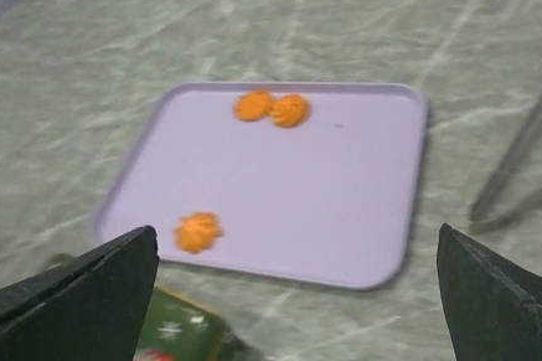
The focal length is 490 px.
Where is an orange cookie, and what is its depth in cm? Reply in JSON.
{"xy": [253, 107], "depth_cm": 52.7}
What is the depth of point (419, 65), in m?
0.519
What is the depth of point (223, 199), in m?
0.469
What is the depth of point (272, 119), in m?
0.511
